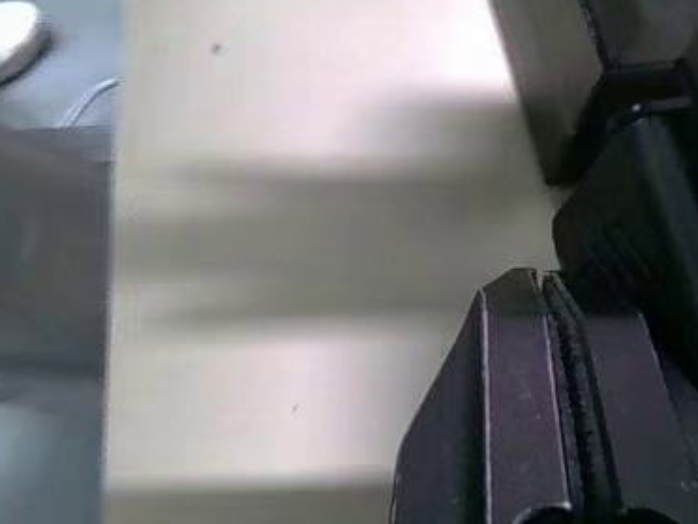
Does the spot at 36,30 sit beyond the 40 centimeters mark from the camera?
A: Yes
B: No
A

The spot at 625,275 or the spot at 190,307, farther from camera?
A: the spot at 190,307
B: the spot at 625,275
A

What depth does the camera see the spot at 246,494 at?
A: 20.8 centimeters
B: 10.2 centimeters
B

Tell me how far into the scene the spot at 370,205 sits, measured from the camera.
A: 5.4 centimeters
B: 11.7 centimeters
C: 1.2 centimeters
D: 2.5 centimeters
B

